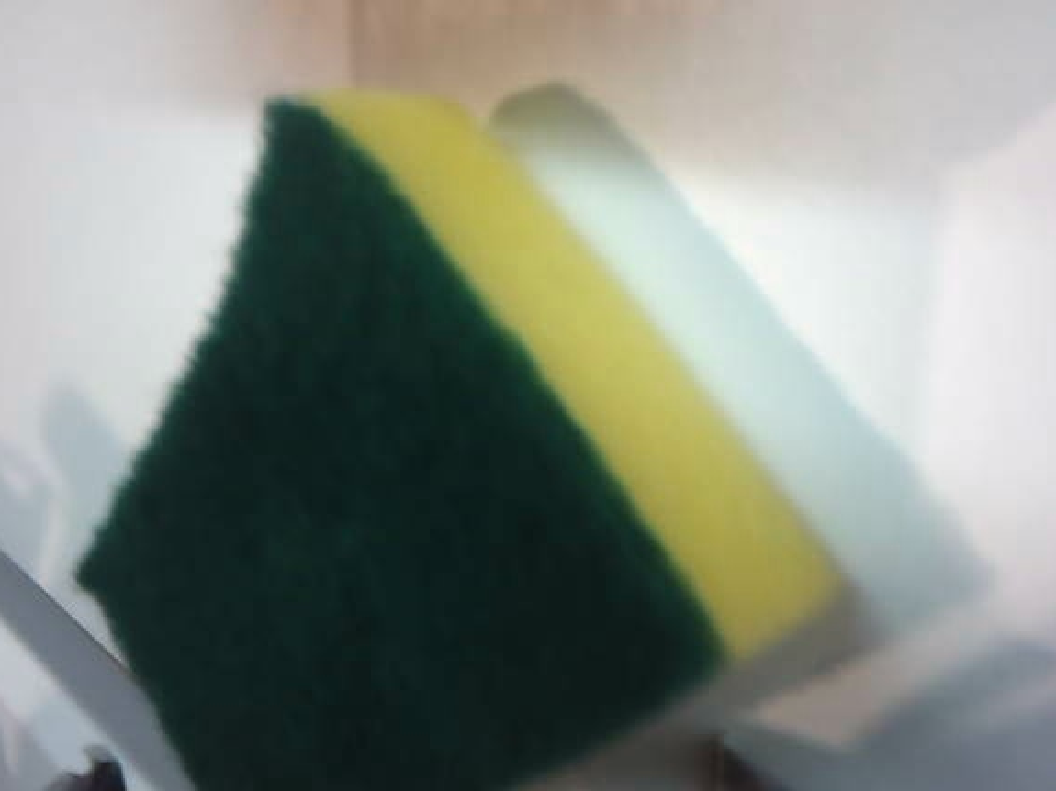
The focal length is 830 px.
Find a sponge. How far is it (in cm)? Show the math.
Location: (438, 523)
Endpoints: (244, 231), (561, 762)
Span in the image = √((561 − 244)² + (762 − 231)²) = 618 px
Actual span ≈ 6.7 cm
Depth = focal length × actual span / span in the image = 830 × 6.7 / 618 = 9.0 cm
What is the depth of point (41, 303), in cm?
20.8
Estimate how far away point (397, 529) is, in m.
0.092
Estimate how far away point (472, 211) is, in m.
0.087
